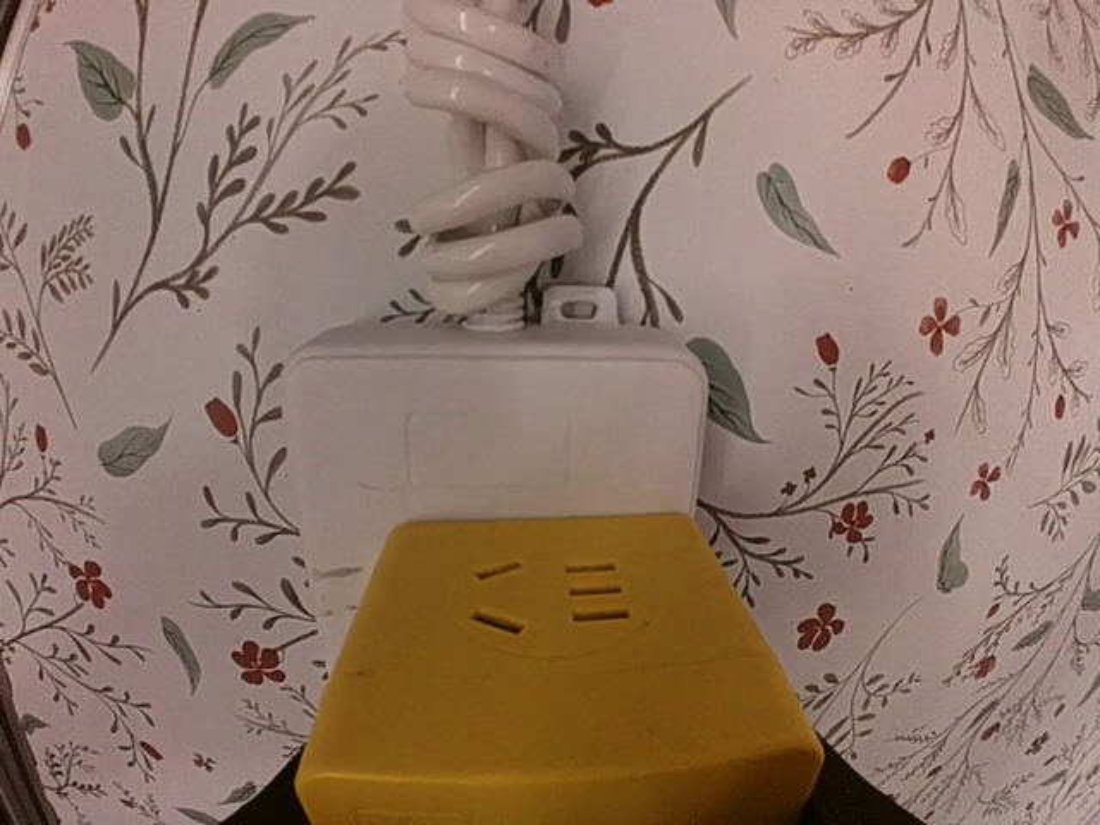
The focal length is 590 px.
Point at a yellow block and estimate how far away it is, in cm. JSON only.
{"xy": [578, 671], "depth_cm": 6.5}
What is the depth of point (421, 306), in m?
0.124
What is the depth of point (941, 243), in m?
0.124
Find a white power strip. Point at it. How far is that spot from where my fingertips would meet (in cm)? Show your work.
Where the fingertips would meet: pixel (559, 711), depth ≈ 9.3 cm
White power strip: pixel (559, 420), depth ≈ 10.1 cm
Ahead = object depth − fingertip depth = 10.1 − 9.3 = 0.8 cm
Right of the fingertips ≈ 0.0 cm
Down from the fingertips ≈ -5.1 cm
Distance = √(ahead² + right² + down²) = √(0.8² + 0.0² + (-5.1)²) = 5.2 cm
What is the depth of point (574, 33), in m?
0.109
